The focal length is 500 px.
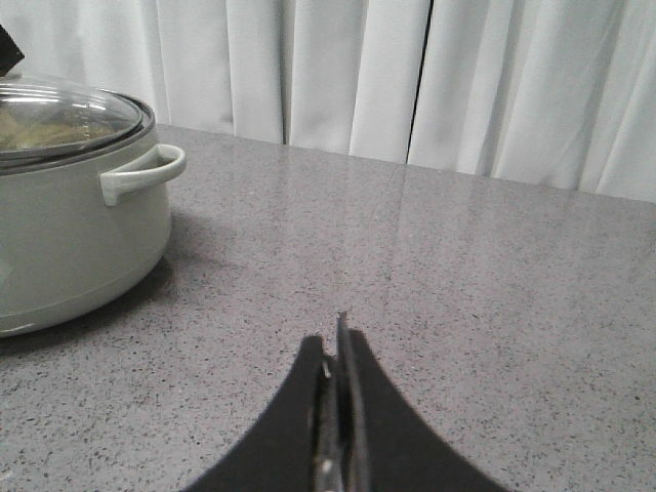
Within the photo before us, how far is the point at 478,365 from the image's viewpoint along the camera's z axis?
0.379 meters

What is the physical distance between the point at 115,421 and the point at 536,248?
0.440 meters

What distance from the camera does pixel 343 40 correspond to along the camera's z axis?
0.721 m

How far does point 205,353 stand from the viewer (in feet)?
1.218

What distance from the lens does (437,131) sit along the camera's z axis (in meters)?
0.728

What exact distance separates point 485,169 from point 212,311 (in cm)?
48.7

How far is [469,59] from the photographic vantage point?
0.679 m

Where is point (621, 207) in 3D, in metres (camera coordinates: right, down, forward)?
(0.388, -0.035, 0.666)

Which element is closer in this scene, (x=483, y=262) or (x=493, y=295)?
(x=493, y=295)

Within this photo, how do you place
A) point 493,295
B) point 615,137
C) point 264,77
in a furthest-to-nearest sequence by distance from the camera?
1. point 264,77
2. point 615,137
3. point 493,295

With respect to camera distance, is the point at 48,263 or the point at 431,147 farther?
the point at 431,147

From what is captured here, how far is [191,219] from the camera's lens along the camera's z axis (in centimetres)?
55.6

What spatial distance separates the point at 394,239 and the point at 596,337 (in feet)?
0.692

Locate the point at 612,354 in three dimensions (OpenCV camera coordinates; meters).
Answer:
(0.227, 0.095, 0.402)

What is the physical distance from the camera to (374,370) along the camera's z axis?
94mm

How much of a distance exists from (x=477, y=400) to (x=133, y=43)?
2.451ft

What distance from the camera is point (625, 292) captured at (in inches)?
19.02

